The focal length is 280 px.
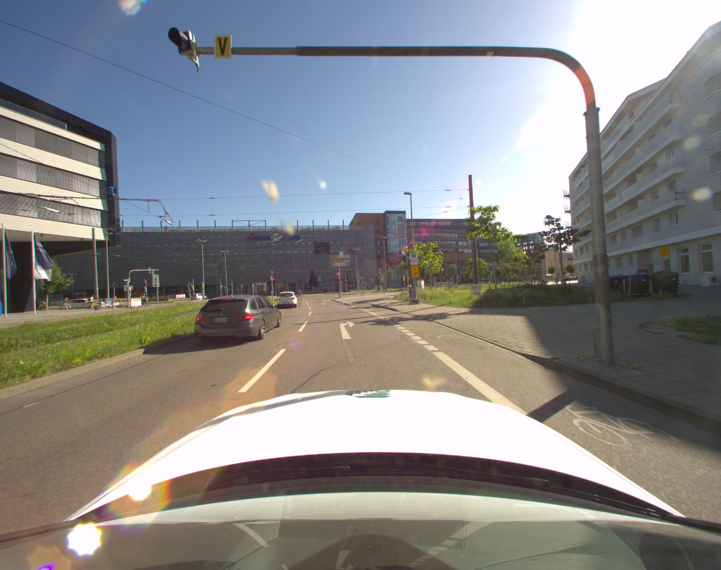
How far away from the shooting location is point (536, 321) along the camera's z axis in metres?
9.08

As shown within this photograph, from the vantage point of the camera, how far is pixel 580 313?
33.7 feet

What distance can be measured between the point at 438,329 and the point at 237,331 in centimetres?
640

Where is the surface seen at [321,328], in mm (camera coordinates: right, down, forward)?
(-1503, 1647, 10587)

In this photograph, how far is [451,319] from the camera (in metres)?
11.4

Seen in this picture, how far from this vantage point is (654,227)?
90.5 ft

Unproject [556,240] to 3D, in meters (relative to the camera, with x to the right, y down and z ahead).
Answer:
(14.90, -3.33, 20.74)

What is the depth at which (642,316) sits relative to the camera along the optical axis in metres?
8.34

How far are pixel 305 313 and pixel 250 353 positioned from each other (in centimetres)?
1087

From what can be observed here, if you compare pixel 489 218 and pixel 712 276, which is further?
pixel 712 276

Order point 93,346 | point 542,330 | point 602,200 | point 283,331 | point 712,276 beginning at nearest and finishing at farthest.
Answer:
point 602,200
point 93,346
point 542,330
point 283,331
point 712,276

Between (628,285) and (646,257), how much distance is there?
2425cm

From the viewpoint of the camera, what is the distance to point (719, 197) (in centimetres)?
1993

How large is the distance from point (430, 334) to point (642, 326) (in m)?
5.34

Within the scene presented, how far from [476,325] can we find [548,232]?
16.1 m

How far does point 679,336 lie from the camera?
5.81 meters

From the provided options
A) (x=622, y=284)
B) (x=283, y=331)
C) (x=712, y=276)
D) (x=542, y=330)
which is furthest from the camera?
(x=712, y=276)

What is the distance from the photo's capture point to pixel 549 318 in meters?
9.44

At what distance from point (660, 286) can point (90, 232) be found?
51924 mm

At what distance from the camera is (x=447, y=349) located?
643 centimetres

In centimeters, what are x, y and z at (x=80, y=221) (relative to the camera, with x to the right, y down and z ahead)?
(-3230, -721, 3224)

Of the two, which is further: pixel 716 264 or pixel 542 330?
pixel 716 264

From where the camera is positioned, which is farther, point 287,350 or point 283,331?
point 283,331
